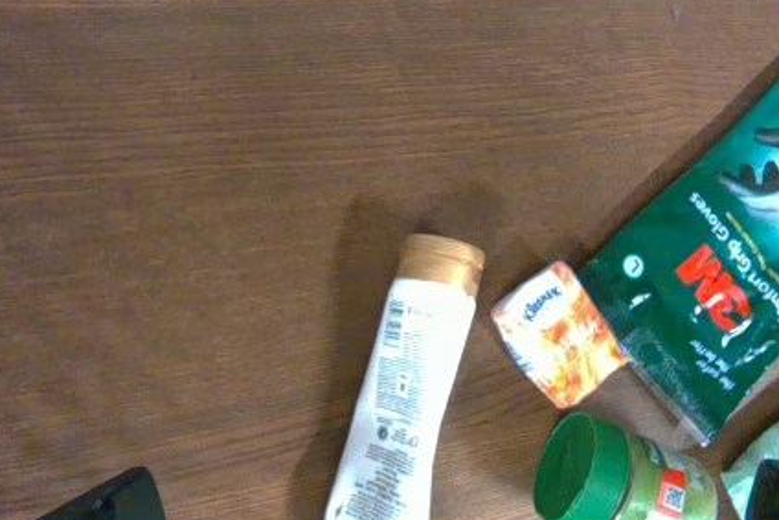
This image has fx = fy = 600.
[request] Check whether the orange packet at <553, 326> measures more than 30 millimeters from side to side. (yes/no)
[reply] yes
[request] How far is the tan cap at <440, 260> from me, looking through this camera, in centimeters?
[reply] 32.2 centimeters
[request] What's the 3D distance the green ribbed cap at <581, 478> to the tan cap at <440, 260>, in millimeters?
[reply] 139 millimeters
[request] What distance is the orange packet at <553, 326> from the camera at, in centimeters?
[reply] 35.2 centimeters
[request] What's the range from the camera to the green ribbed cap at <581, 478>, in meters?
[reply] 0.317 meters
